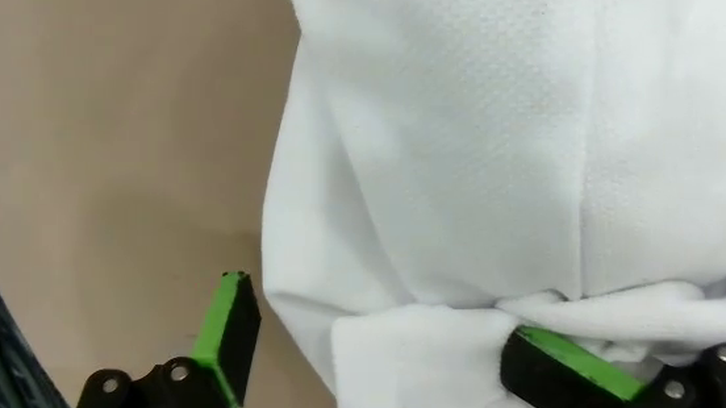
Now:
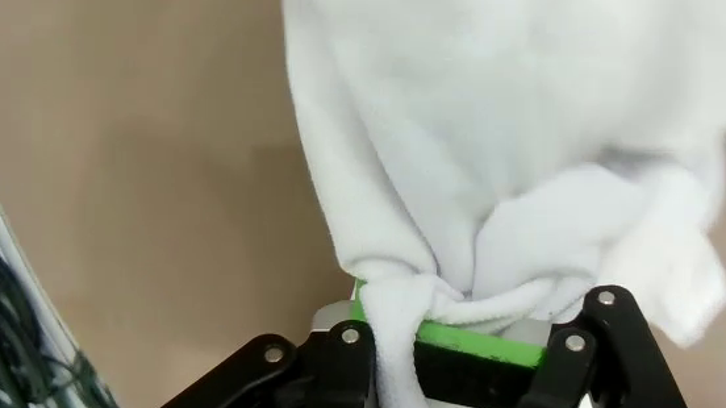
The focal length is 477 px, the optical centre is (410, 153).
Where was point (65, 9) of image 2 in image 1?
[38, 43]
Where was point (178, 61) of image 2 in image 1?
[174, 120]
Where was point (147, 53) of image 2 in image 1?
[136, 107]
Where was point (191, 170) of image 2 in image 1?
[196, 261]
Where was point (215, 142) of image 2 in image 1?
[225, 230]
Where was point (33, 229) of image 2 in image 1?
[23, 295]
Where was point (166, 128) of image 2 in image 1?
[163, 206]
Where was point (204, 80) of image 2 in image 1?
[209, 150]
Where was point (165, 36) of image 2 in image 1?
[156, 86]
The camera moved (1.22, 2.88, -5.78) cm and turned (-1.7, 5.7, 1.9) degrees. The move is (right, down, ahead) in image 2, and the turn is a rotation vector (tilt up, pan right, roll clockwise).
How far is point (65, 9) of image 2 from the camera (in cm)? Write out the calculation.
In image 1: (38, 43)
Lens distortion: too large to triangulate
Depth by eye ≈ 17.8 cm
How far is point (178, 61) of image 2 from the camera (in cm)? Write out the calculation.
In image 1: (174, 120)
Lens distortion: too large to triangulate
Depth by eye ≈ 19.0 cm
